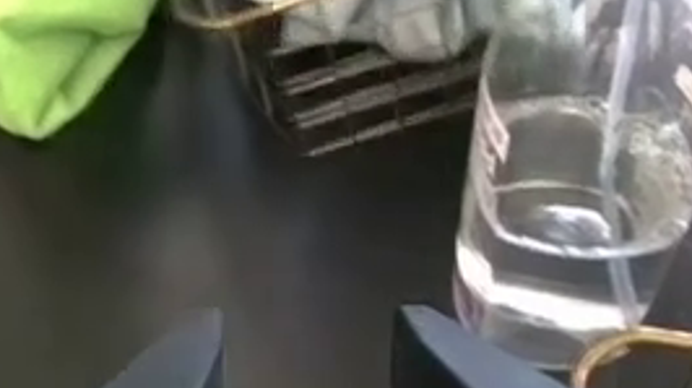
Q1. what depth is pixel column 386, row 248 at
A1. It's roughly 41.5 cm from the lens.

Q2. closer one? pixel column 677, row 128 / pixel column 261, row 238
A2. I'd say pixel column 677, row 128.

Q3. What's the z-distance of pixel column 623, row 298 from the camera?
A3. Estimated at 32.6 cm.

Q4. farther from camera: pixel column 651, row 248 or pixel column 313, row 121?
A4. Pixel column 313, row 121 is more distant.

